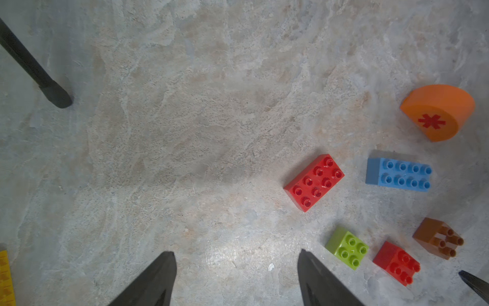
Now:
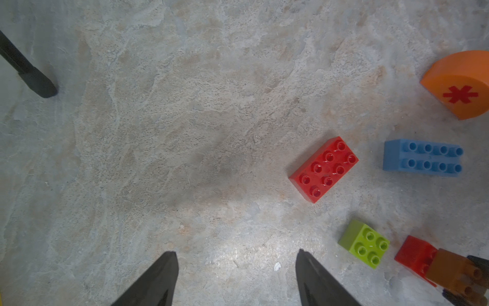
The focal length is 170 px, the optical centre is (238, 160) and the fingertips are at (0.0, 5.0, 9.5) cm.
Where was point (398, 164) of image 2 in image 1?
[378, 179]
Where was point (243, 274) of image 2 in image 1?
[240, 273]
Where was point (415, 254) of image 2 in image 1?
[389, 258]
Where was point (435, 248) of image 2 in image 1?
[406, 252]
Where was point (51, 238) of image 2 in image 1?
[63, 238]
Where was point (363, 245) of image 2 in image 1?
[346, 249]
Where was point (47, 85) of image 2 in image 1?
[64, 97]
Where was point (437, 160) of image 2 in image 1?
[410, 177]
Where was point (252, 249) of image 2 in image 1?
[249, 251]
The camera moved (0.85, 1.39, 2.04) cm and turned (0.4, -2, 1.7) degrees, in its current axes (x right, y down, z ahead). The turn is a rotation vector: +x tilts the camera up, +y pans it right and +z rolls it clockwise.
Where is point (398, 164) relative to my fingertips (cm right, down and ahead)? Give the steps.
Same point in image 1: (378, 179)
Lens distortion: small
With the camera's turn undone = (378, 179) rotated by (-0.4, 2, -1.7) degrees = (389, 176)
Shift in y = 176 - 164 = 12 px
Pixels from centre = 176 - 160 = 16 px
Depth = (focal length · move down - pixels from centre · move ahead) / shift = (170 · 1.39 - 16 · 2.04) / 12 = (236.3 - 32.64) / 12 = 203.66 / 12 = 17.0 cm
Right of the camera = (x - centre x) · depth / focal length = (398 - 238) · 17.0 / 170 = 16.0 cm
Down from the camera = (y - centre y) · depth / focal length = (164 - 160) · 17.0 / 170 = 0.4 cm
Offset = (right, down, depth) - fingertips = (16.0, 0.4, 17.0) - (0.0, 5.0, 9.5) = (16.0, -4.6, 7.5) cm
Would closing now pinch that exact spot? no
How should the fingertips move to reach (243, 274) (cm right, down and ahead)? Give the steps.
Same point in image 1: (240, 273)
Lens distortion: small
With the camera's turn undone = (240, 273) rotated by (-0.4, 2, -1.7) degrees = (249, 275)
Shift in x = 249 - 243 = 6 px, too small to triangulate
Depth ≈ 18.4 cm
Right of the camera ≈ 0.6 cm
Down from the camera ≈ 11.4 cm
Offset = (right, down, depth) - fingertips = (0.6, 11.4, 18.4) - (0.0, 5.0, 9.5) = (0.6, 6.4, 8.9) cm
Would closing now pinch that exact spot? no
